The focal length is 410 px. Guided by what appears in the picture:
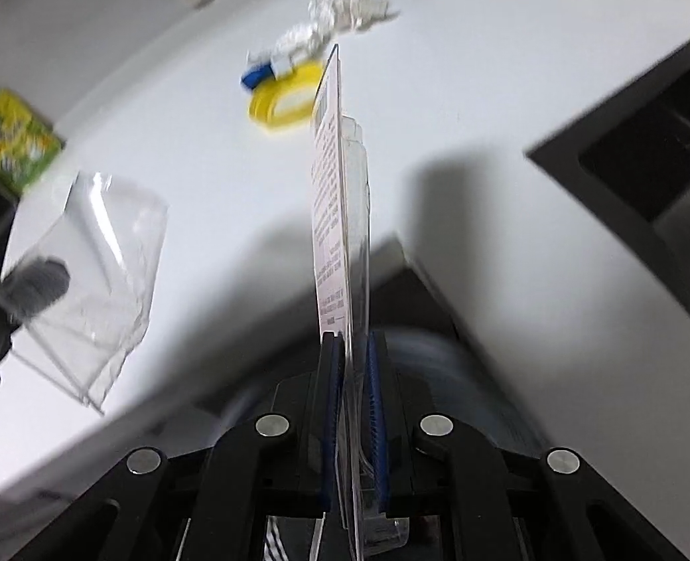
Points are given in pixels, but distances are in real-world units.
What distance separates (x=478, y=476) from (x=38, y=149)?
792mm

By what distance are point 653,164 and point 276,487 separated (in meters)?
0.26

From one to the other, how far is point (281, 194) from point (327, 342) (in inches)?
7.61

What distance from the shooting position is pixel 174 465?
2.73 inches

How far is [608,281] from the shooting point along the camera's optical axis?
174 mm

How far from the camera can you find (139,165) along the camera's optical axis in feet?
1.32

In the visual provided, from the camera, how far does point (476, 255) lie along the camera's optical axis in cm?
20.9

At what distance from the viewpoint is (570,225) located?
195mm

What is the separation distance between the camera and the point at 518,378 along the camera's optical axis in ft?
0.56

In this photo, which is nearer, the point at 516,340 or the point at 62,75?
the point at 516,340

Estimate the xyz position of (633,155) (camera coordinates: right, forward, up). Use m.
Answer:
(0.180, 0.199, 0.075)

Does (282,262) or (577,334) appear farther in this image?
(282,262)

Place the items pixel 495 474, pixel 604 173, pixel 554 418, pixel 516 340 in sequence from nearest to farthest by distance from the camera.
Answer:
pixel 495 474 → pixel 554 418 → pixel 516 340 → pixel 604 173

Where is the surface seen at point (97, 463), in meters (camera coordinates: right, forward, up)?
(-0.219, 0.288, -0.166)

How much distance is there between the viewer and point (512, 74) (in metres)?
0.27

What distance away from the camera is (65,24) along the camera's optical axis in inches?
17.74

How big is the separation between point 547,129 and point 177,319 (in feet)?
0.92

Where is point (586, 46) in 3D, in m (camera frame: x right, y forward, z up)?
(0.200, 0.252, 0.190)

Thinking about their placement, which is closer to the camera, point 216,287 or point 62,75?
point 216,287

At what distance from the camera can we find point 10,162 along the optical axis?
52.7 centimetres

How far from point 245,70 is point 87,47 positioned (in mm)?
357

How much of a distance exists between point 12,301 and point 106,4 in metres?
0.62

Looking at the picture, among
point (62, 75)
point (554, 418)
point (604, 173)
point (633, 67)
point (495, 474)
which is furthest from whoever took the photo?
point (62, 75)
